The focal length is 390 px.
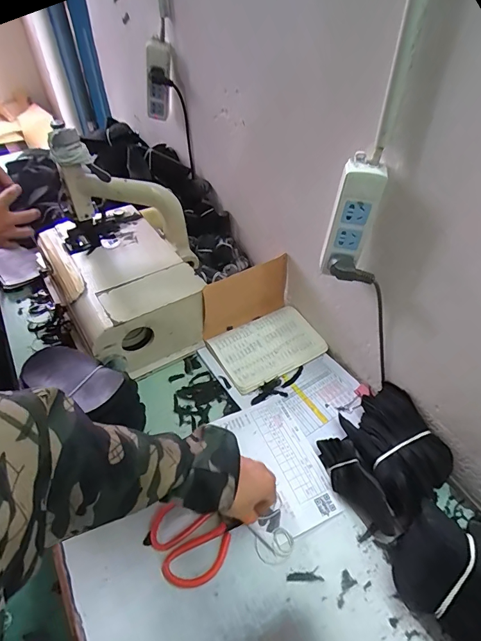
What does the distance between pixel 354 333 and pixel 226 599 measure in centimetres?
43.6

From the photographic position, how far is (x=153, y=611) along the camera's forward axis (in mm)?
480

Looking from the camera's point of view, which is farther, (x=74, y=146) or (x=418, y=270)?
(x=74, y=146)

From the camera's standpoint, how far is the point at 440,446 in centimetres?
55.7

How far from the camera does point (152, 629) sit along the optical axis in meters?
0.469

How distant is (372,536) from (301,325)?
1.276ft

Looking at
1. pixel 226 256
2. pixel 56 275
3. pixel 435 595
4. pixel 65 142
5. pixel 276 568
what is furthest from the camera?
pixel 226 256

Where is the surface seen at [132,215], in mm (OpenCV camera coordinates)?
(-227, -220, 812)

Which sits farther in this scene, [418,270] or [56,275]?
[56,275]

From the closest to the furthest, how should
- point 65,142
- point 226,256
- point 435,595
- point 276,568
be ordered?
point 435,595
point 276,568
point 65,142
point 226,256

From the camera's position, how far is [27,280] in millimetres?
872

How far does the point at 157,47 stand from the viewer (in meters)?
0.779

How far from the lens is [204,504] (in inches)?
17.92

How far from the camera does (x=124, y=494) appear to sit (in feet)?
1.305

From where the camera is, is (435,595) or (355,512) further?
(355,512)

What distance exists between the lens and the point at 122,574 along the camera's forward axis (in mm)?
499

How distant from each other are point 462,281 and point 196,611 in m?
0.517

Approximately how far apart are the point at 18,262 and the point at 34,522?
2.613 ft

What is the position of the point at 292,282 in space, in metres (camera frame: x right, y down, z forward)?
(0.107, -0.080, 0.795)

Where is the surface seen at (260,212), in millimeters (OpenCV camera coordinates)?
(43, -240, 854)

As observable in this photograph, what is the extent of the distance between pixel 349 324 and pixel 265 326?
168 millimetres

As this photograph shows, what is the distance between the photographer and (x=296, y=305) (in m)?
0.812

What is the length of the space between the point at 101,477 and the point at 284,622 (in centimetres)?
30.4
